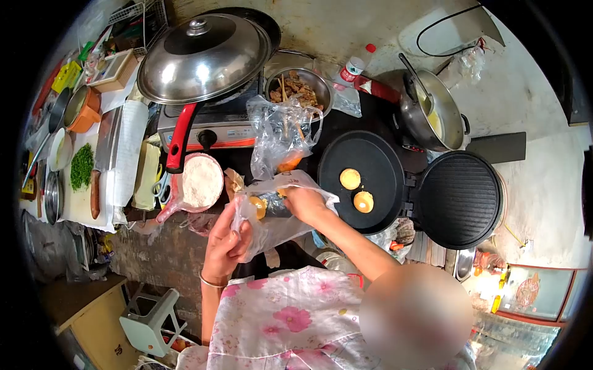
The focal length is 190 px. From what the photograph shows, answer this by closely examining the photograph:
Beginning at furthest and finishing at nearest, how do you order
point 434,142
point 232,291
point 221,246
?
point 434,142, point 232,291, point 221,246

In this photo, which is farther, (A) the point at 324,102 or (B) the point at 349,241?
(A) the point at 324,102

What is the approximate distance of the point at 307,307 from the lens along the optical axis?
0.291 metres

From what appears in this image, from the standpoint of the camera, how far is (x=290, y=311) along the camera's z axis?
0.910 feet

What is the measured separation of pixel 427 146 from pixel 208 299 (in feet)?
2.623

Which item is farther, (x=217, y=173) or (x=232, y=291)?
(x=217, y=173)

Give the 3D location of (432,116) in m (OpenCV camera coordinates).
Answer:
(0.556, -0.346, 0.668)

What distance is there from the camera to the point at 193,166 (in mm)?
448

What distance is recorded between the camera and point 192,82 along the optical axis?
29.1 cm

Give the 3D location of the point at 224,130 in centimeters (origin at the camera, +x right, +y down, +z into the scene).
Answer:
(-21.6, -16.4, 43.4)

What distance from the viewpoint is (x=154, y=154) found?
42.1 cm

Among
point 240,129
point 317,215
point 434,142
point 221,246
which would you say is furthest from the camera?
point 434,142

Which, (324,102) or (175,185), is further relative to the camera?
(324,102)

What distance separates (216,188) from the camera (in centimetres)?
46.8

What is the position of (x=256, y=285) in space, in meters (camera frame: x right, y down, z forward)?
(-0.098, 0.172, 0.317)

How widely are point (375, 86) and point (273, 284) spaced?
83.4 centimetres

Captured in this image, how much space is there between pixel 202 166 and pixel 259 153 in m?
0.192

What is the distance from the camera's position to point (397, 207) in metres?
0.617

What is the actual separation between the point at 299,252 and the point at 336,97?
22.10 inches

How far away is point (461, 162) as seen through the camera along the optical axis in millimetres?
471

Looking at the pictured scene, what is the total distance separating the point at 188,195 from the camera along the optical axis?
450 millimetres

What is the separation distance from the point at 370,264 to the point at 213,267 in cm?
28.4

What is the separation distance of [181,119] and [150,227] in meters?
1.081
